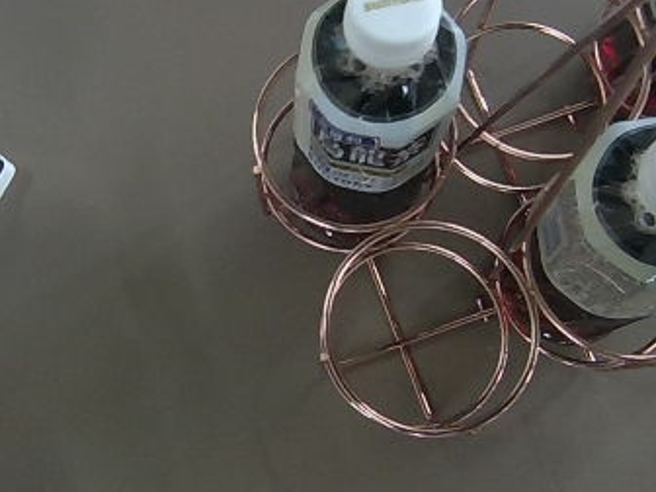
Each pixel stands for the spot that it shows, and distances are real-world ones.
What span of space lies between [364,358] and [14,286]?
0.178m

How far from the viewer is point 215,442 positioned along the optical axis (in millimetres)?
441

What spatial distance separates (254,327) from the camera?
0.450m

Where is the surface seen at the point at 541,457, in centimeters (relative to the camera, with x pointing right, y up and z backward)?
(10.1, -10.1, -45.0)

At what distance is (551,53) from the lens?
47.8 cm

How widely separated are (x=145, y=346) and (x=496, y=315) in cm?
17.4

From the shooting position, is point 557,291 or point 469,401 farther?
point 469,401

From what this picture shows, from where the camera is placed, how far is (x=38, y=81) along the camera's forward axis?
46.4cm

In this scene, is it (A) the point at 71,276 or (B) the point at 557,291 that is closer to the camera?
(B) the point at 557,291

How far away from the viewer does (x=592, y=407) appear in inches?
17.90

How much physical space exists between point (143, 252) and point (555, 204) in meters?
0.199

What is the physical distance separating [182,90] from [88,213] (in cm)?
8.0

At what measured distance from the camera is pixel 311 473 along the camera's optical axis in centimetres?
44.3

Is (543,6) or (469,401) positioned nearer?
(469,401)

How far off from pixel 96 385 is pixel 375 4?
0.242 metres

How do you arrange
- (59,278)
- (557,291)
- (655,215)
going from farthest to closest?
(59,278) → (557,291) → (655,215)

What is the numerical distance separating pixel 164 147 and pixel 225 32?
0.070m

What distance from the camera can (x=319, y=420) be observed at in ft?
1.463

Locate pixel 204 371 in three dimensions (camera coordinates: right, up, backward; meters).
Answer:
(-0.061, -0.062, -0.445)

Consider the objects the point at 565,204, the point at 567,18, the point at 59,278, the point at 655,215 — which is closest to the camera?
the point at 655,215

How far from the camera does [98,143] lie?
1.506 ft

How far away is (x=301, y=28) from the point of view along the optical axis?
1.554 feet

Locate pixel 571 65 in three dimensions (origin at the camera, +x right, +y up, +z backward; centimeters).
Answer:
(12.5, 9.4, -47.8)
